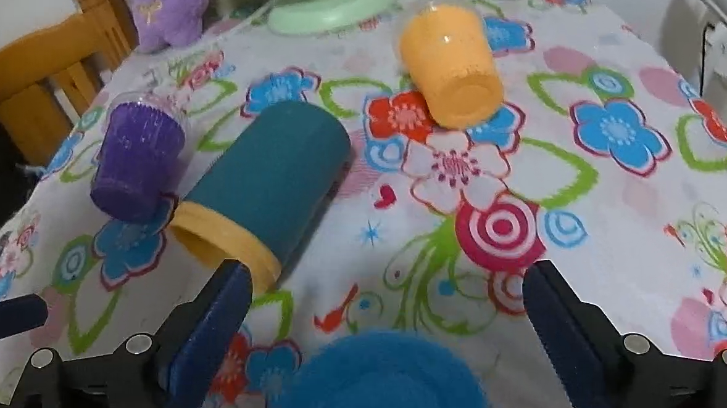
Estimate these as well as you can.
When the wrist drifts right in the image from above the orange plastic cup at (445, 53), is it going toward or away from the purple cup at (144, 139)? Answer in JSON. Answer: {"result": "away from"}
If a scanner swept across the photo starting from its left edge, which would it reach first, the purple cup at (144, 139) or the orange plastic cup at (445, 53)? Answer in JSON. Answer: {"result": "the purple cup"}
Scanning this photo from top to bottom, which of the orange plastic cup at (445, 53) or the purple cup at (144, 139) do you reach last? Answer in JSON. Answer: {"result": "the purple cup"}
